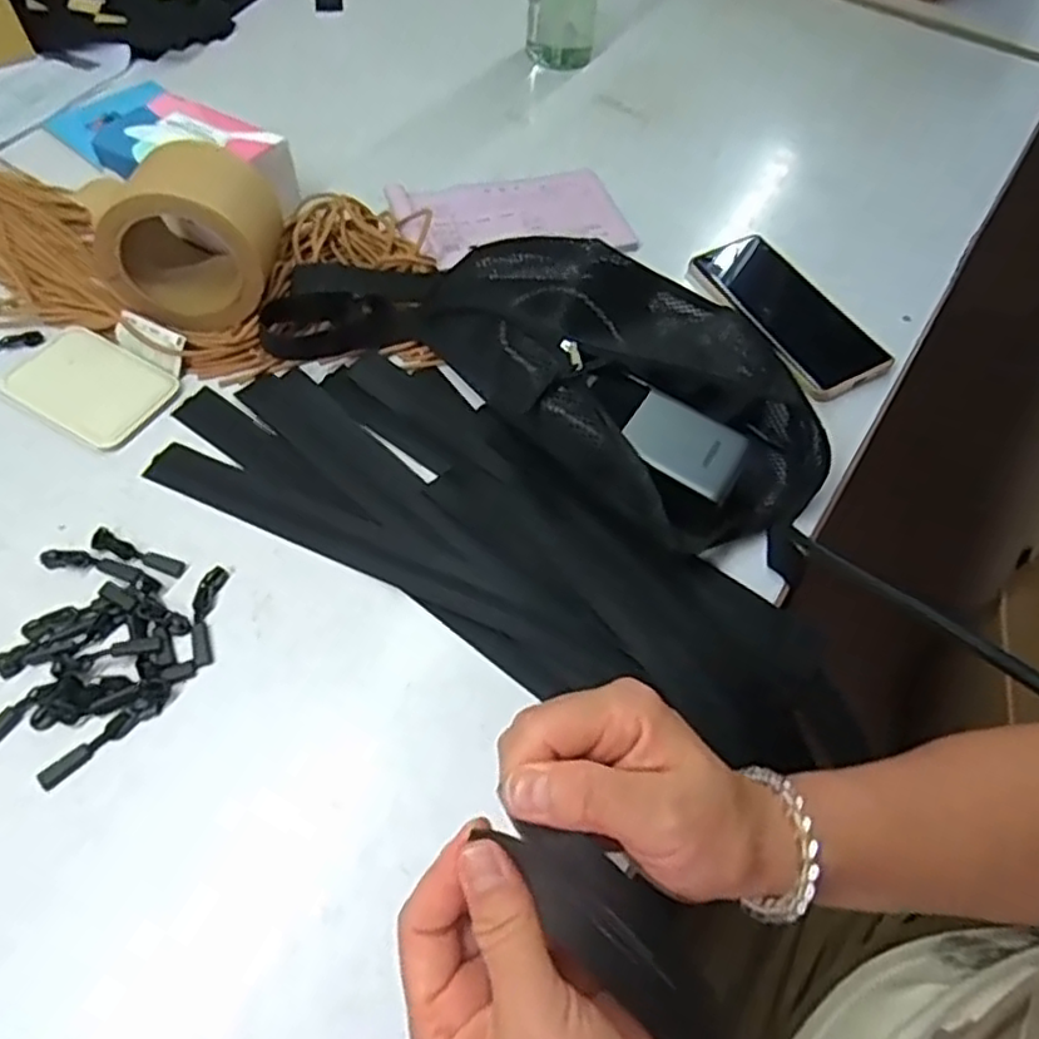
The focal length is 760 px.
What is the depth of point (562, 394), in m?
0.496
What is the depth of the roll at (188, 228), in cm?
52.9
